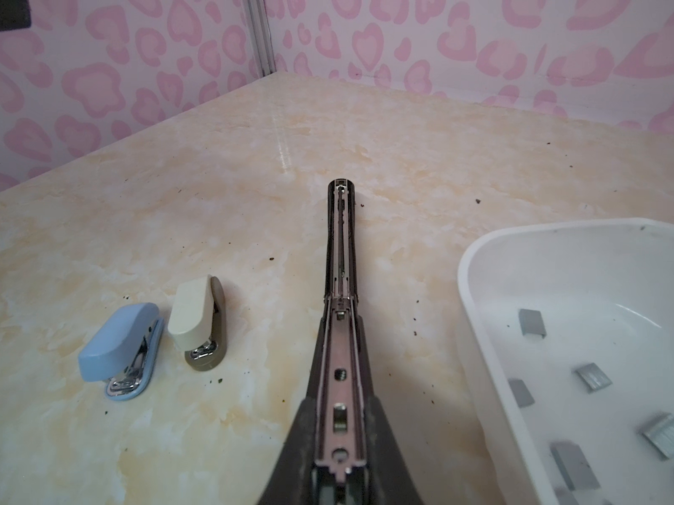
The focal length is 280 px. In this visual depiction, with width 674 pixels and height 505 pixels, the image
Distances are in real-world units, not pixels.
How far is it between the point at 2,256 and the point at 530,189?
0.573 metres

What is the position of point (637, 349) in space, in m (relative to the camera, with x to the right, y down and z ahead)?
(0.198, 0.060, 0.186)

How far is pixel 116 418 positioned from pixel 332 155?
33.9 centimetres

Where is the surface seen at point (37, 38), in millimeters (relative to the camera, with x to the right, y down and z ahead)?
(-453, -303, 429)

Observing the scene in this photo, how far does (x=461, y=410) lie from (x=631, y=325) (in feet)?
0.445

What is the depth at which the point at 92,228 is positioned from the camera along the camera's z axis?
1.049ft

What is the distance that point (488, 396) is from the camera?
13.3cm

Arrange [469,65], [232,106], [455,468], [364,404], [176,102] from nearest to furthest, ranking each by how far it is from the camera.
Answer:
[364,404] → [455,468] → [469,65] → [232,106] → [176,102]

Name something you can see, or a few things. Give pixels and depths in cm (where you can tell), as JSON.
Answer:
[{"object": "small cream stapler", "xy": [193, 314], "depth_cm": 18.5}, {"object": "small blue stapler", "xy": [119, 345], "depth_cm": 17.8}, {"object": "white tray", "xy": [473, 306]}]

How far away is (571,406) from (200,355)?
23.5cm

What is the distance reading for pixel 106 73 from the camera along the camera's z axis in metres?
0.506

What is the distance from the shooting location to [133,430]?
0.585 feet

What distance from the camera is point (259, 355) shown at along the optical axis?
0.675 feet

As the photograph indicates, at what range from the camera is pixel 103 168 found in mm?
415

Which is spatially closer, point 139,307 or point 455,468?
point 455,468

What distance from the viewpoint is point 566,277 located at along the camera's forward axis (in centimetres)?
20.1

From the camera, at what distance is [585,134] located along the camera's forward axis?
385 millimetres

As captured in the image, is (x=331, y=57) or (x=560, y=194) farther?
(x=331, y=57)
